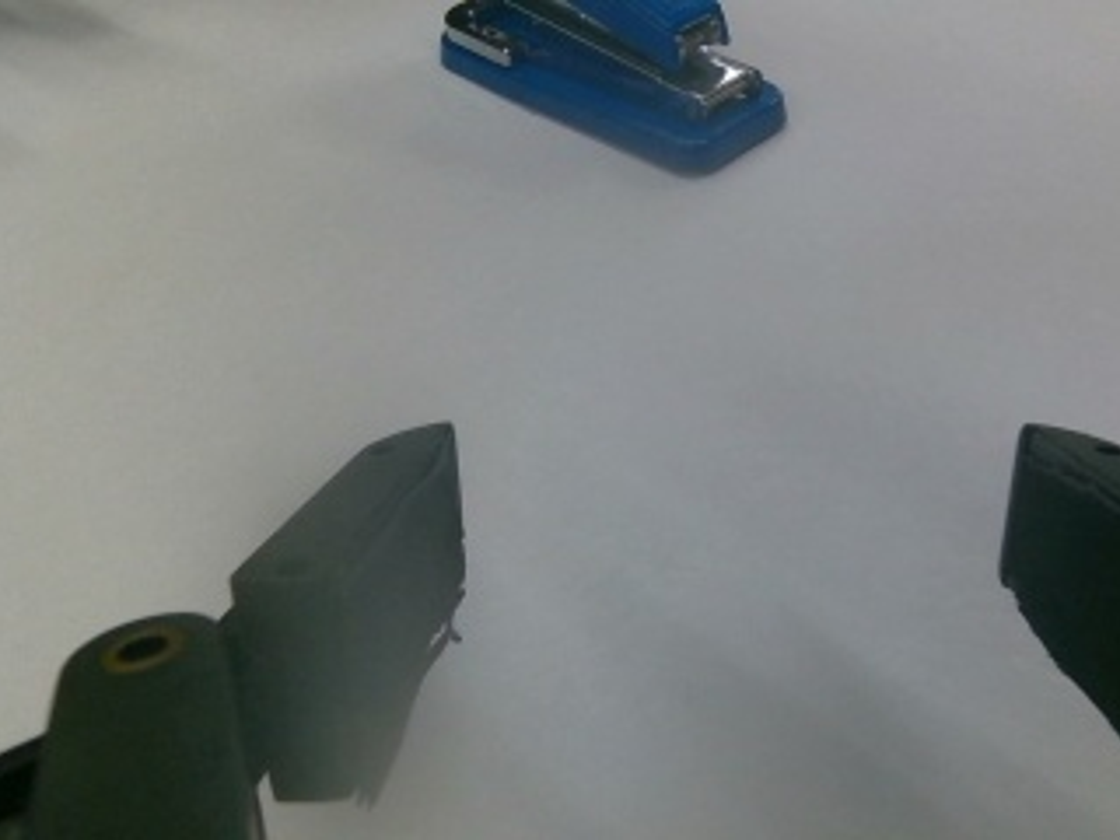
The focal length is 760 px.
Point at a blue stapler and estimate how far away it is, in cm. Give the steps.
Pixel: (617, 64)
Opposite edges: (484, 85), (771, 85)
Apparent size = 771 - 484 = 287 px
Actual size: about 10.0 cm
Distance from the camera = focal length * actual size / apparent size = 760 * 10.0 / 287 = 26.5 cm
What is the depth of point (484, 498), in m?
0.158
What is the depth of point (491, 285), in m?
0.202
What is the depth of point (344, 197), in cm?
23.0
